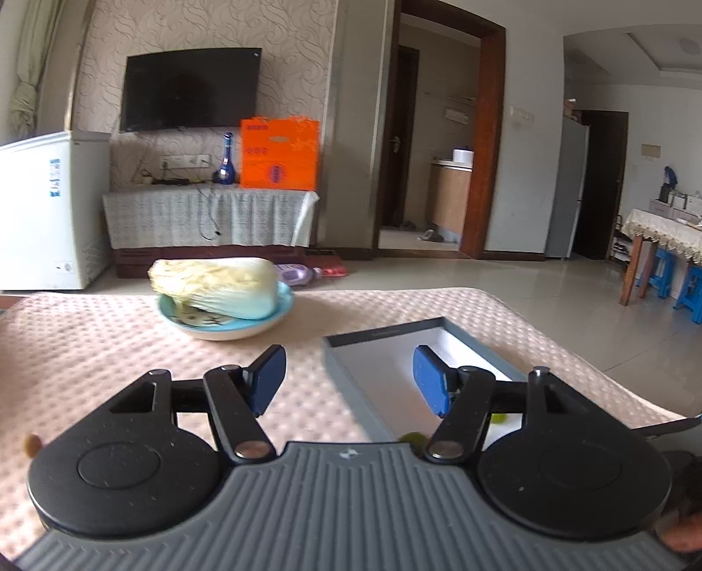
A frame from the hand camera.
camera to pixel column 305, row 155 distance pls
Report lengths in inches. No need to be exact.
64in.
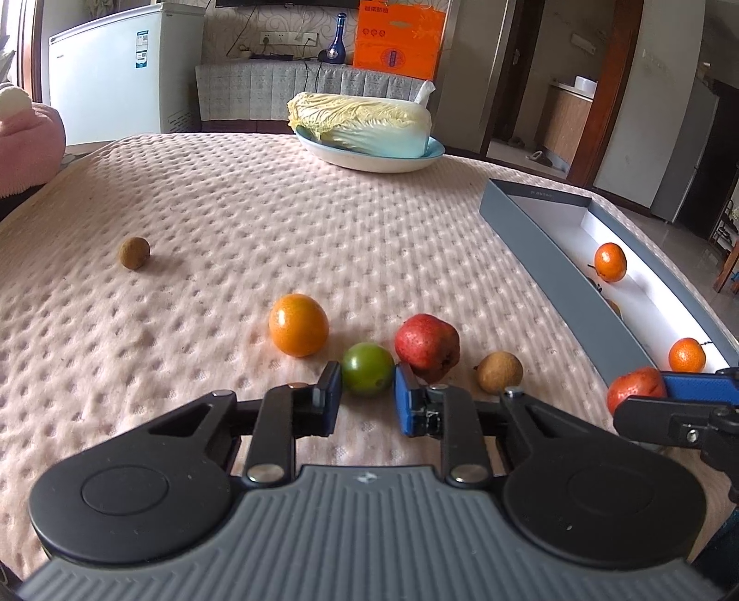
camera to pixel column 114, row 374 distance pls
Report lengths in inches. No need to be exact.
6in.
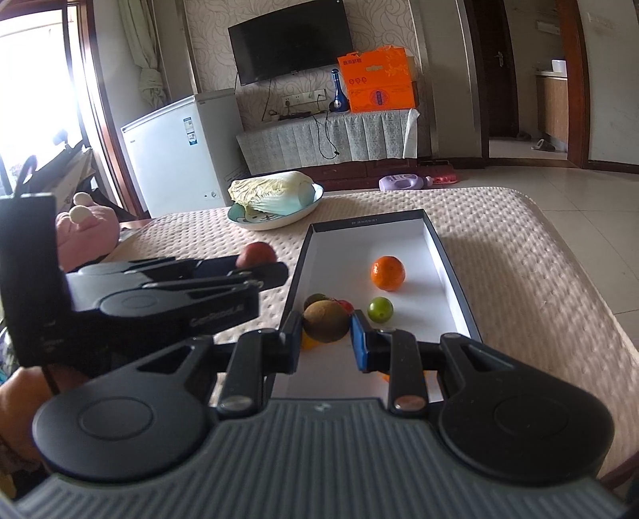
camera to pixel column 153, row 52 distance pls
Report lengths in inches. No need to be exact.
78in.
